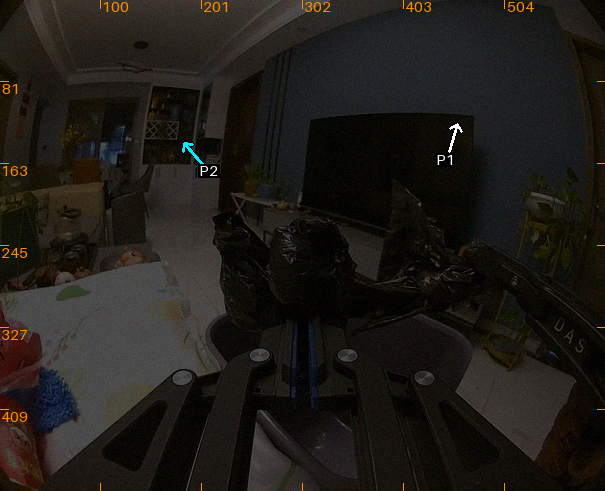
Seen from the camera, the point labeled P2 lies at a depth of four hundred two centimetres.
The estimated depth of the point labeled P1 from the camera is one hundred nine centimetres.
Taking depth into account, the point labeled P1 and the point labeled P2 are four hundred forty-five centimetres apart.
